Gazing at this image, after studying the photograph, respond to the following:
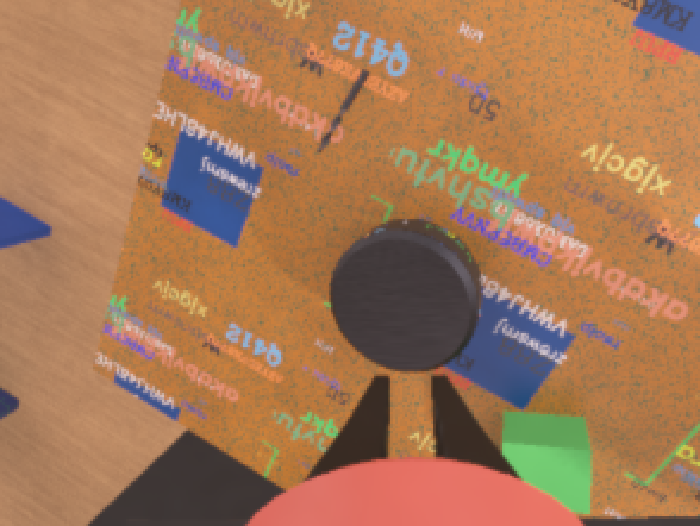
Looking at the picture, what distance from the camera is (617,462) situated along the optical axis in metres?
0.265

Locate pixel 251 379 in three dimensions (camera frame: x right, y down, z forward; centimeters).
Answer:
(-6.9, 8.4, 34.7)

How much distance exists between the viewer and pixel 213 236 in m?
0.319

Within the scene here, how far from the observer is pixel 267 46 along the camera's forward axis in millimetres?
262

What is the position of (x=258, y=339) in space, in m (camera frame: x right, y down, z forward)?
(-0.062, 0.052, 0.333)

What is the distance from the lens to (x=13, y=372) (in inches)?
80.46

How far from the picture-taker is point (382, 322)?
0.253m

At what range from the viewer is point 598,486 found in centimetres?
27.5

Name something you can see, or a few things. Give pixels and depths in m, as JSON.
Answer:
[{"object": "block", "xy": [551, 455], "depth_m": 0.248}, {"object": "can", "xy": [408, 296], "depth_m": 0.242}]

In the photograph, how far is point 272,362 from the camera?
0.335 metres

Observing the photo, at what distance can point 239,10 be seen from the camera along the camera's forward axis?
26.1 cm
